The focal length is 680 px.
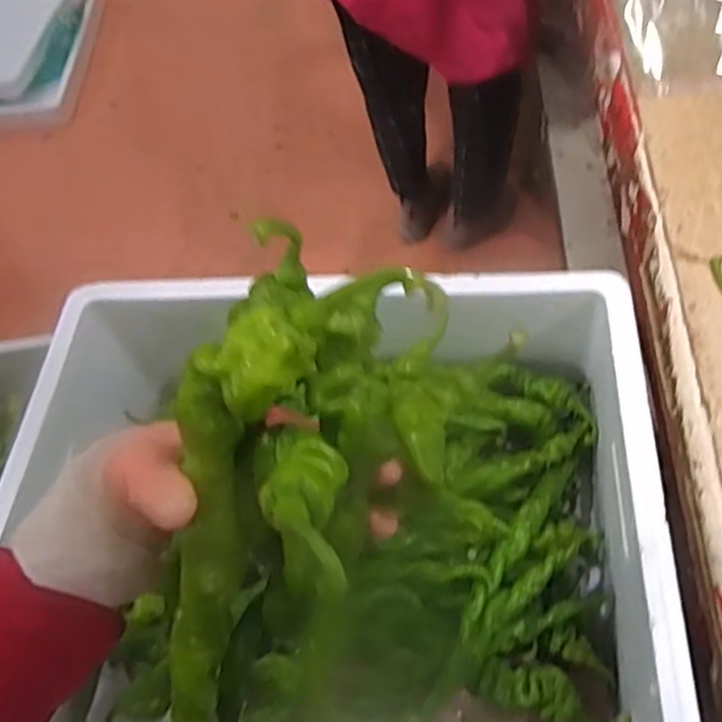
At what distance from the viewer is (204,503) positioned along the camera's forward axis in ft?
1.09

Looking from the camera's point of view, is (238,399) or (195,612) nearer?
(238,399)

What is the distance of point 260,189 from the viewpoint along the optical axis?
2.08 meters

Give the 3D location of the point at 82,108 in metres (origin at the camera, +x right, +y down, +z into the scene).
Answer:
(-0.847, -0.801, 2.252)

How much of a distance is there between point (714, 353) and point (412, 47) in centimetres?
73.4

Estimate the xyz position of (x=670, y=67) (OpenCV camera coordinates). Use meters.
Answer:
(0.425, -0.401, 0.853)

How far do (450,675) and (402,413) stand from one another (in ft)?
1.28

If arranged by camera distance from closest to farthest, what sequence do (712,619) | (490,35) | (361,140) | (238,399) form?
(238,399) → (712,619) → (490,35) → (361,140)

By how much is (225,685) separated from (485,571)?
1.125 ft

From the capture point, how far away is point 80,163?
7.048 feet

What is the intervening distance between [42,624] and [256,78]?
6.993 ft

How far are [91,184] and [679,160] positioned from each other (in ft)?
5.80

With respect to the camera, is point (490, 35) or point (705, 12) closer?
point (705, 12)

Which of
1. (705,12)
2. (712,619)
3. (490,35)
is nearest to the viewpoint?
(712,619)

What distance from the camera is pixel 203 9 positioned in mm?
2500

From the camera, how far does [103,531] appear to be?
389 millimetres

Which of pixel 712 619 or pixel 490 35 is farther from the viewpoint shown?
pixel 490 35

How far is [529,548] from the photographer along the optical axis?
2.313 ft

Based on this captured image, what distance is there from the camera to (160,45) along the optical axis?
2.33 metres

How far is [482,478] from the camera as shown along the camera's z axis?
746 millimetres

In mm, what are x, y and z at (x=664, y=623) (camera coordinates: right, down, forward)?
(240, 204, 520)

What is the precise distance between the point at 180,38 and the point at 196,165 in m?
0.55

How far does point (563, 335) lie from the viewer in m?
0.75
